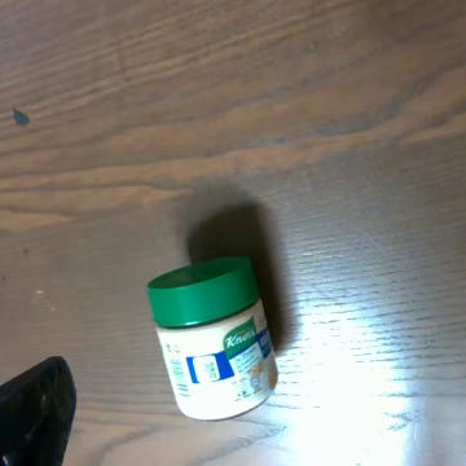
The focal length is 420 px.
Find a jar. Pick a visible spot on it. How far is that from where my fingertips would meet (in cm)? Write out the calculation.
Where the fingertips would meet: pixel (273, 385), depth: about 9.5 cm
Jar: pixel (209, 339), depth: about 23.0 cm
Forward = object depth - fingertip depth = 23.0 - 9.5 = 13.5 cm
Right of the fingertips: about -3.6 cm
Down from the fingertips: about 2.5 cm
Straight-line distance = sqrt(forward^2 + right^2 + down^2) = sqrt(13.5^2 + (-3.6)^2 + 2.5^2) = 14.2 cm
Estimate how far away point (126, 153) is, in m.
0.295
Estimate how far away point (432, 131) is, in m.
0.238
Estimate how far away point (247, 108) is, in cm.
26.5
